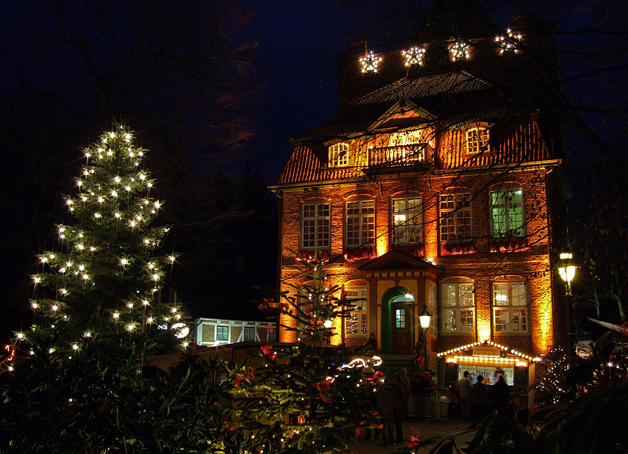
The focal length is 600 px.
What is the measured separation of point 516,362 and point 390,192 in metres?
8.41

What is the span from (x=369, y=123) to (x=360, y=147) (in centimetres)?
259

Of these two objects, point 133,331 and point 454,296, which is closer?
point 133,331

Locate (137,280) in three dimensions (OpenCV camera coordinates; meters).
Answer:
(-4.41, 1.33, 14.84)

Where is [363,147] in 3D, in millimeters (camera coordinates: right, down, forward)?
(584, -932, 6965)

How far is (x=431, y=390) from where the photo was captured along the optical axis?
17.5 metres

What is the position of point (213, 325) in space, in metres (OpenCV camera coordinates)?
(-5.29, 5.18, 31.22)

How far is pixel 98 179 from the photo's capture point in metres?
15.0

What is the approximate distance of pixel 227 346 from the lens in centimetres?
1047

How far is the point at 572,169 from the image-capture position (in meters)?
6.96

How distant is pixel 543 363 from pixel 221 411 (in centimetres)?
1922

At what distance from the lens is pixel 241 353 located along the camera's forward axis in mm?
8703

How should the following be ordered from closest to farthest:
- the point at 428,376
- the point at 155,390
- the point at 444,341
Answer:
1. the point at 155,390
2. the point at 428,376
3. the point at 444,341

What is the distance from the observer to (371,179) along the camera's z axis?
6879 millimetres

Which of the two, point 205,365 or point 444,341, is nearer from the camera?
point 205,365

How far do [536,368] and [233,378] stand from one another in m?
20.3

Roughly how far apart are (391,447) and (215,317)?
19807 mm

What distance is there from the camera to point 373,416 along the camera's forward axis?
6.59 metres

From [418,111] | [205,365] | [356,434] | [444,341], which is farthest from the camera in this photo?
[444,341]

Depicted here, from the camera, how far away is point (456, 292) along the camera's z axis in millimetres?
24125

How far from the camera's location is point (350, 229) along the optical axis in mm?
25938

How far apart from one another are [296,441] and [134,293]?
376 inches

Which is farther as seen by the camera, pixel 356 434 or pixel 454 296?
pixel 454 296
